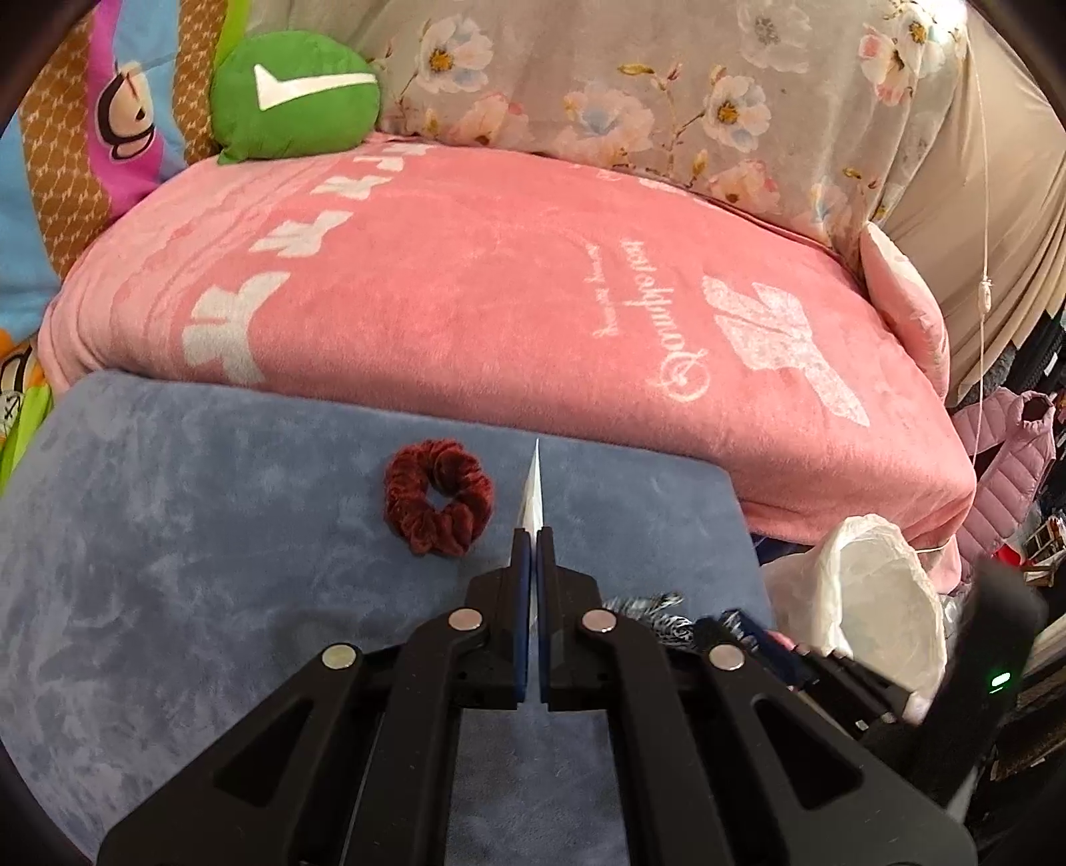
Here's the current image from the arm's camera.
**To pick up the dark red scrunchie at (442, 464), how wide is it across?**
about 6.8 cm

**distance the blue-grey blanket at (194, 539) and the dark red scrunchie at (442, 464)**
about 18.7 cm

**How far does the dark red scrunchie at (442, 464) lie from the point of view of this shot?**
about 26.0 cm

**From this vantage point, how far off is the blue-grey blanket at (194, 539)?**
about 19.8 cm

